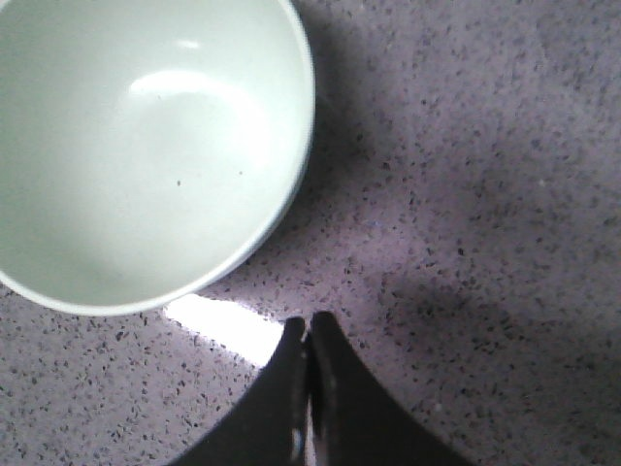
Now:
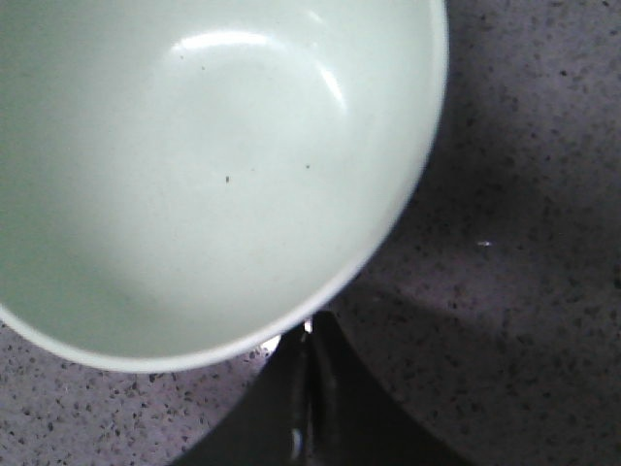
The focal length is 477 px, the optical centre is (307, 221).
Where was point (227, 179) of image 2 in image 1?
[178, 182]
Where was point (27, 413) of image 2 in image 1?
[14, 371]
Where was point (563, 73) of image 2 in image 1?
[423, 102]
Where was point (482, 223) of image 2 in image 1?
[368, 211]
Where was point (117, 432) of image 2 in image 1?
[90, 382]
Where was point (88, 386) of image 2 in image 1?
[66, 348]
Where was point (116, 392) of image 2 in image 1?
[89, 351]
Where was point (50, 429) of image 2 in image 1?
[34, 383]
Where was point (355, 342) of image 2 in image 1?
[276, 302]
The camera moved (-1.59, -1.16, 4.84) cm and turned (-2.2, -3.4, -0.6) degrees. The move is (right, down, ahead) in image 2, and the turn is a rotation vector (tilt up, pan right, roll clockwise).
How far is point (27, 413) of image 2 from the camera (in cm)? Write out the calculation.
Same point in image 1: (14, 371)
Lens distortion: small
Corrected for the turn = (14, 371) rotated by (2.2, 3.4, 0.6) degrees = (53, 344)
Disparity in y = 344 - 413 = -69 px
Pixels from centre = 344 - 221 = 123 px
Depth = (focal length * move down - pixels from centre * move ahead) / disparity = (477 * (-1.16) - 123 * 4.84) / (-69) = (-553.32 - 595.32) / (-69) = -1148.64 / (-69) = 16.6 cm
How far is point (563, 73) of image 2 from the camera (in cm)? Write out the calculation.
Same point in image 1: (423, 102)
Lens distortion: small
Corrected for the turn = (423, 102) rotated by (2.2, 3.4, 0.6) degrees = (456, 82)
Disparity in x = 456 - 563 = -107 px
Pixels from centre = 456 - 307 = 149 px
Depth = (focal length * move right - pixels from centre * move ahead) / disparity = (477 * (-1.59) - 149 * 4.84) / (-107) = (-758.43 - 721.16) / (-107) = -1479.59 / (-107) = 13.8 cm
